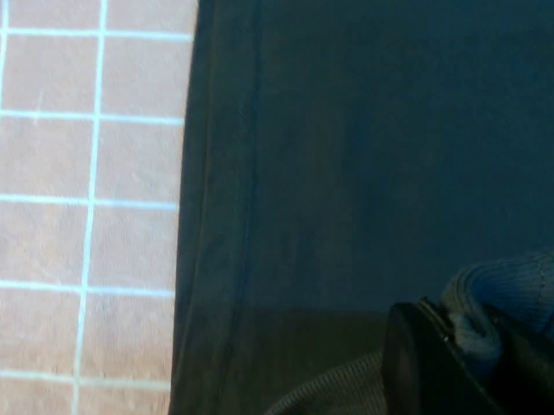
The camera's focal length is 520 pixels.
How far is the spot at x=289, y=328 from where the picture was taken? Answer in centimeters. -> 23.1 cm
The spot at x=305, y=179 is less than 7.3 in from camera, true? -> no
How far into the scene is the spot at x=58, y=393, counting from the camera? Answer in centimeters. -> 23.0 cm
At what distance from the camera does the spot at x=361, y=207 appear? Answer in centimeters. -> 23.5 cm
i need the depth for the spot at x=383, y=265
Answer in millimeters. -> 232 mm
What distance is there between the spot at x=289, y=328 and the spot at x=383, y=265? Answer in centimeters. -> 5.0 cm
